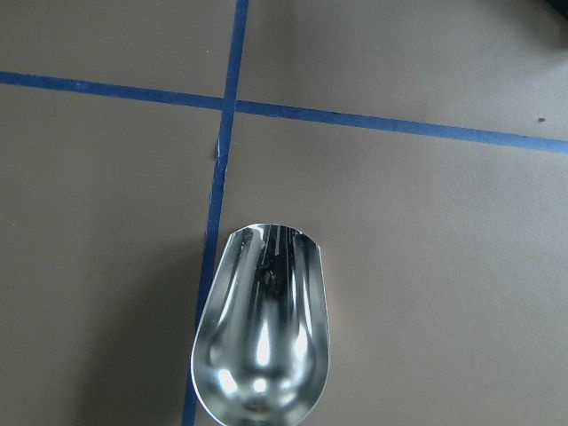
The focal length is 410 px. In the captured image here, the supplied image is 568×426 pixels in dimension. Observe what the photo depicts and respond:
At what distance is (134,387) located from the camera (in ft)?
1.07

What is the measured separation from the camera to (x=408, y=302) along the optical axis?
33.8 centimetres

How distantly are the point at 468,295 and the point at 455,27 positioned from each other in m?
0.23

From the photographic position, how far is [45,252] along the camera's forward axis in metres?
0.33

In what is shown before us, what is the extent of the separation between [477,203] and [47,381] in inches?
14.87

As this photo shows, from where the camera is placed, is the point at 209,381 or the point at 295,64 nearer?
the point at 209,381

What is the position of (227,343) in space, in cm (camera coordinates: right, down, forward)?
(-4.3, 10.0, 30.9)

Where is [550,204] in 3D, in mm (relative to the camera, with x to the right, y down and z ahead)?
(224, -6, 345)

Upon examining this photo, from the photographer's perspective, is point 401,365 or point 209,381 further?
point 401,365

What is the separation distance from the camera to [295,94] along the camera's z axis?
0.34 meters

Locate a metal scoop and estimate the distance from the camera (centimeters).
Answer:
(261,329), 31.0 centimeters

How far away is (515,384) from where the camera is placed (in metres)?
0.34

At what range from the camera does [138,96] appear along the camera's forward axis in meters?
0.34

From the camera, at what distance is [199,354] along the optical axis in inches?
11.95

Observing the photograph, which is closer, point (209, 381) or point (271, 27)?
point (209, 381)

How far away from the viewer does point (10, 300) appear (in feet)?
1.07

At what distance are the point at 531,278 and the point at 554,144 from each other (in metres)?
0.12

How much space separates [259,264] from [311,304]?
0.05m
